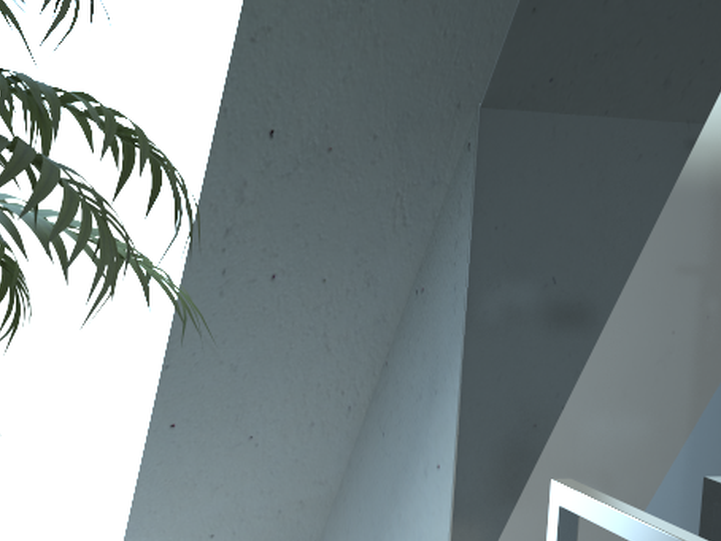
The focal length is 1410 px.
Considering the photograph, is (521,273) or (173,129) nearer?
(521,273)

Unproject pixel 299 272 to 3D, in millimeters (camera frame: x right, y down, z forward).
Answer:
(-111, 3, 2535)

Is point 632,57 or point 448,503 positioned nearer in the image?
point 632,57

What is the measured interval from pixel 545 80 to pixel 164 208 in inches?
32.2

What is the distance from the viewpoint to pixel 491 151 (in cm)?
232

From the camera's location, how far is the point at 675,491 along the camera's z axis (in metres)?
1.78

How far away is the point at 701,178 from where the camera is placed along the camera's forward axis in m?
1.76

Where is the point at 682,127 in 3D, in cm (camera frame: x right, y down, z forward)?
(40, -18, 180)

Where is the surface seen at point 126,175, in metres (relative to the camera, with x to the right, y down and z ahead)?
(-0.22, -0.09, 1.29)

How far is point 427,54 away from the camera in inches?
90.0

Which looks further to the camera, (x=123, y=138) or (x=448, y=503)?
(x=448, y=503)

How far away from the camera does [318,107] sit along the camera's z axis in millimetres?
2302

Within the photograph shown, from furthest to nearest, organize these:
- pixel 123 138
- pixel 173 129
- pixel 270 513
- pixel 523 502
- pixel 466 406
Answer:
pixel 270 513 > pixel 173 129 > pixel 466 406 > pixel 523 502 > pixel 123 138

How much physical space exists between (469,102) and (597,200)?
0.45 metres

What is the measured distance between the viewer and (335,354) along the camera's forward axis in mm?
2700

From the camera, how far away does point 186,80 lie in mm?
2482

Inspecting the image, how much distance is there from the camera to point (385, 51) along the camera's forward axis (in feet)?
7.42

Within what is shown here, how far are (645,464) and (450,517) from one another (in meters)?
0.64

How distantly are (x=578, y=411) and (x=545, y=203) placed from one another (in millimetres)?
327

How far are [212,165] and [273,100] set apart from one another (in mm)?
156

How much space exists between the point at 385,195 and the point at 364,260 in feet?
0.49

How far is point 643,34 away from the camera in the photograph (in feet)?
6.22

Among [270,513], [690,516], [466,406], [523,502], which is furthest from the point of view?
[270,513]
